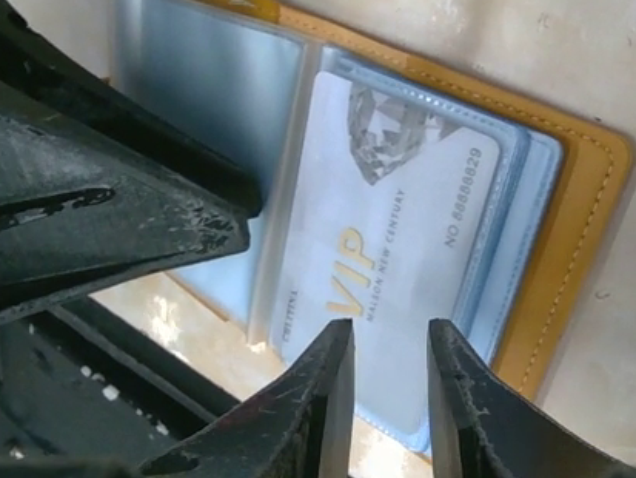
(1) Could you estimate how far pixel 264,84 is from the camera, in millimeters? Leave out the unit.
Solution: 191
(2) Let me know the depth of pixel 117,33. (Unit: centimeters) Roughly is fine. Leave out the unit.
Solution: 24
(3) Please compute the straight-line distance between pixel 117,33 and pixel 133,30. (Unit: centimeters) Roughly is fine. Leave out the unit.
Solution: 1
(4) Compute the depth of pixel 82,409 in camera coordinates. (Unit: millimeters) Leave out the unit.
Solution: 323
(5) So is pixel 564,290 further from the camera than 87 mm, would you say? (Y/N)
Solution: Y
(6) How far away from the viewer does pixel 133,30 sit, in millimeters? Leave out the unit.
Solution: 233
